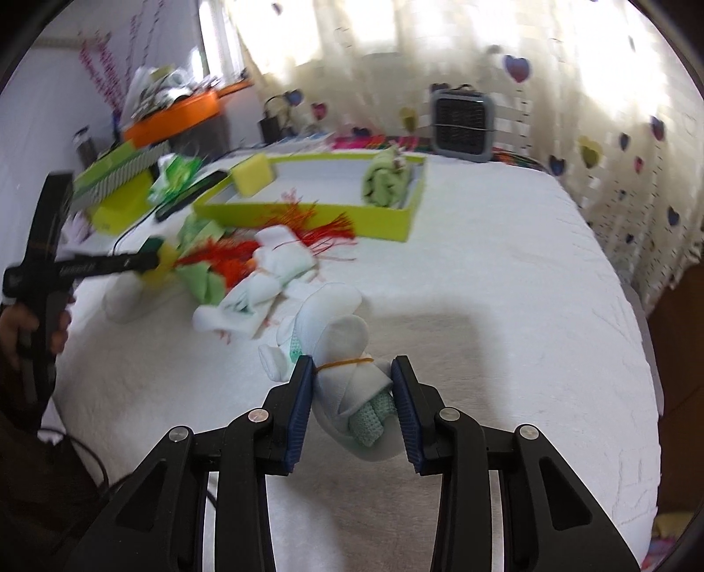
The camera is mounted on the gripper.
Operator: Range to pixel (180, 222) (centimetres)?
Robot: Close to 35.5 cm.
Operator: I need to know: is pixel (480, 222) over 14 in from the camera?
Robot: nope
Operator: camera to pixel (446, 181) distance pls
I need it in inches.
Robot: The depth is 13.0 in.
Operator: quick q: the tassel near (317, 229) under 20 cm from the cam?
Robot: nope
